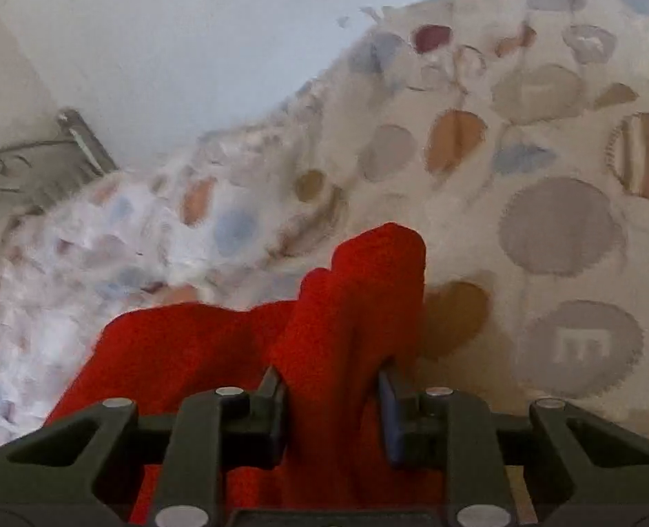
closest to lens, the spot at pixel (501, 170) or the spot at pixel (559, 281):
spot at pixel (559, 281)
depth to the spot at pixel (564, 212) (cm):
26.6
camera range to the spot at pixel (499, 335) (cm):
23.8
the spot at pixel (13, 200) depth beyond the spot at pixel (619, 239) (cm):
126.0
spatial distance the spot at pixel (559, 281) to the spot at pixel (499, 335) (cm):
4.2
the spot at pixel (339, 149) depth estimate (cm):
47.5
